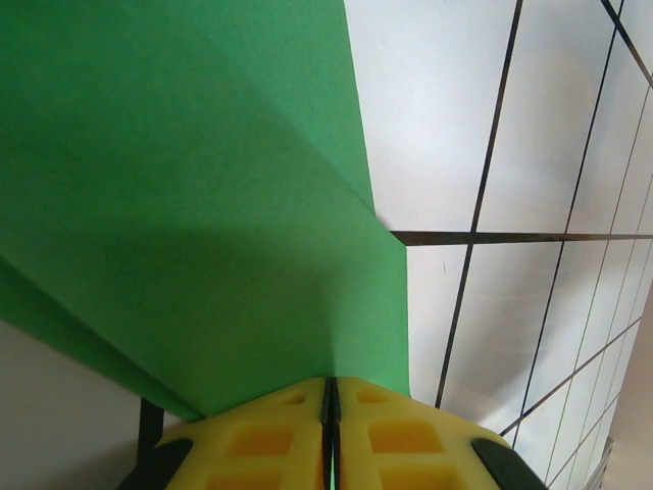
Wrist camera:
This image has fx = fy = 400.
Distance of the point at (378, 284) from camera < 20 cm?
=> yep
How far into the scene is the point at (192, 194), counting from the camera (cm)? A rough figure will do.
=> 6 cm from the camera.
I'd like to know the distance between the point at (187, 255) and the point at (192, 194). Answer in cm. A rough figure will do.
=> Close to 1 cm.
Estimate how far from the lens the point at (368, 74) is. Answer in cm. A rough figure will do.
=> 8 cm or so.
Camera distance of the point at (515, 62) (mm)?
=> About 125 mm from the camera.
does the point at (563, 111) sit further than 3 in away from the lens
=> yep
